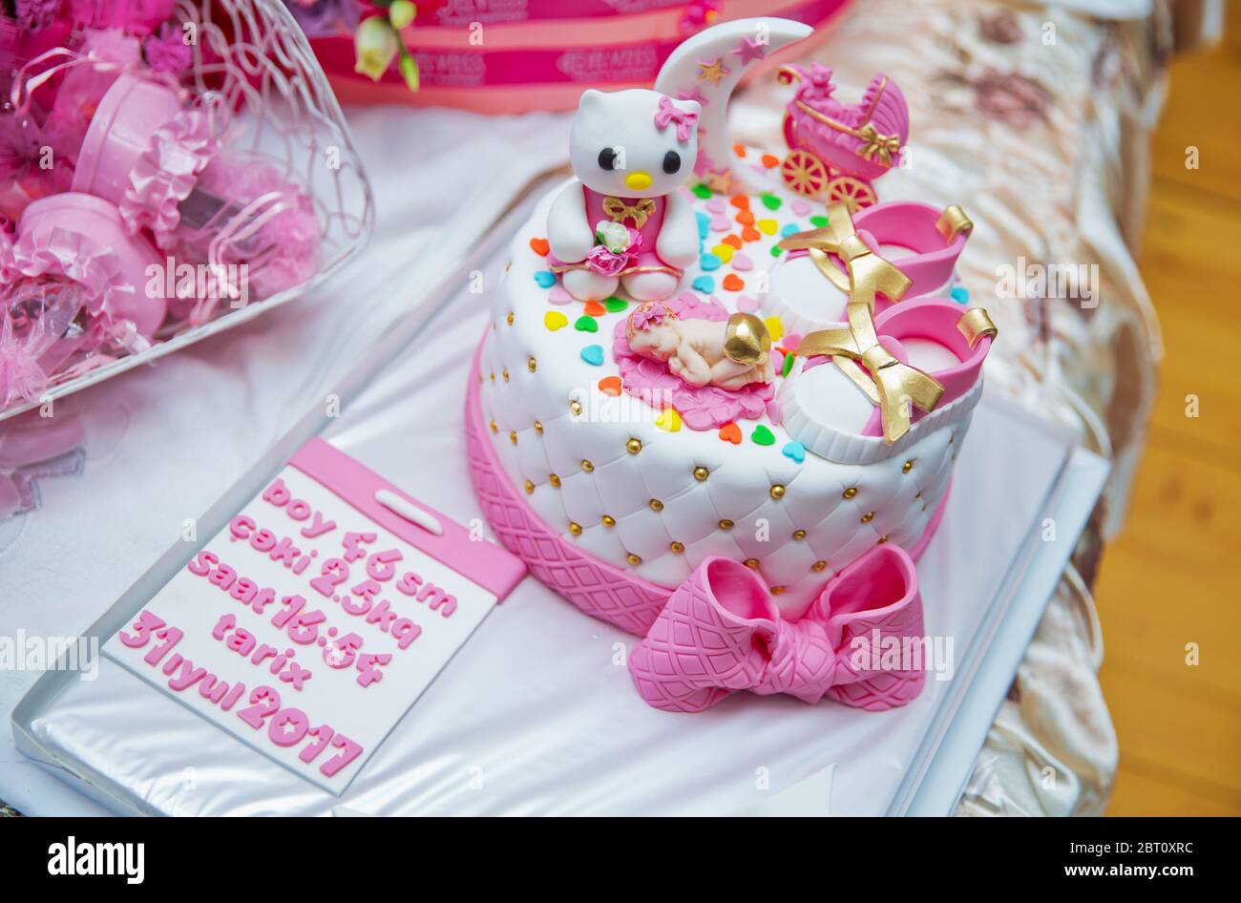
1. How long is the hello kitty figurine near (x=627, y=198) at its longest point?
0.090 m.
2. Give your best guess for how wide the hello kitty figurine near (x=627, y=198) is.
0.056 m.
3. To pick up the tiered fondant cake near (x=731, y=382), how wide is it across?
0.222 m.
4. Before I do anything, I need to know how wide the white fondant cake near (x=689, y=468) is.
0.206 m.
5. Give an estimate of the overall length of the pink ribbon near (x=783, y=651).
0.128 m.
